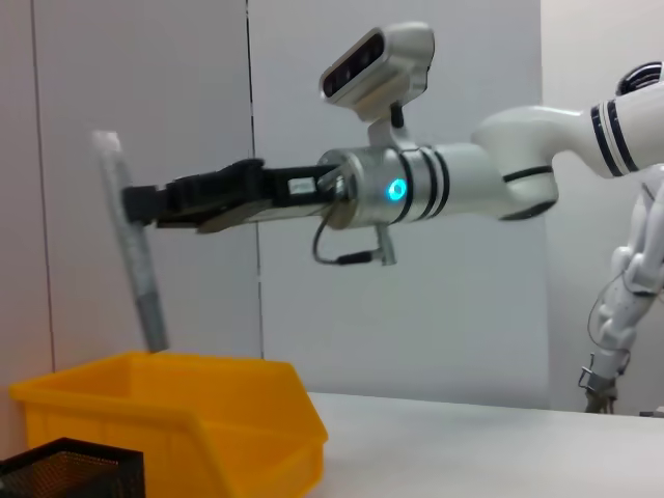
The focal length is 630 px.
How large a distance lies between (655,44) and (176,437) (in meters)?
2.471

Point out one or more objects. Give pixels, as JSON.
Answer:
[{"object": "art knife", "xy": [132, 254]}]

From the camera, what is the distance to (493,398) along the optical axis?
855 millimetres

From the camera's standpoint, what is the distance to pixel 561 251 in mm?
2499

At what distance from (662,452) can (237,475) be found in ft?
1.374

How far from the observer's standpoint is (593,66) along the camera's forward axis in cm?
240.4

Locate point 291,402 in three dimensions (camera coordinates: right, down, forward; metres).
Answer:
(-0.029, 0.131, 0.549)

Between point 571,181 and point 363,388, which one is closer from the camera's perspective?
point 363,388

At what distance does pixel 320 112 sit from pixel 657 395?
7.042 ft

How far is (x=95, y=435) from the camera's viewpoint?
1.588 ft

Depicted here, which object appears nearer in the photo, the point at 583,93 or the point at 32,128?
the point at 32,128

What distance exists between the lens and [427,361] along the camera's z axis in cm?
88.1

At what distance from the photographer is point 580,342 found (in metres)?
2.493

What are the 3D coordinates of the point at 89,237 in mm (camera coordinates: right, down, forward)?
(-228, -14, 617)

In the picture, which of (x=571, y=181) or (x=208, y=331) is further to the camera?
(x=571, y=181)

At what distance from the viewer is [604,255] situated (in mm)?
2445

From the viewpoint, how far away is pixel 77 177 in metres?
0.605

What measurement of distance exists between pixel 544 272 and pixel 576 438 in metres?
0.230
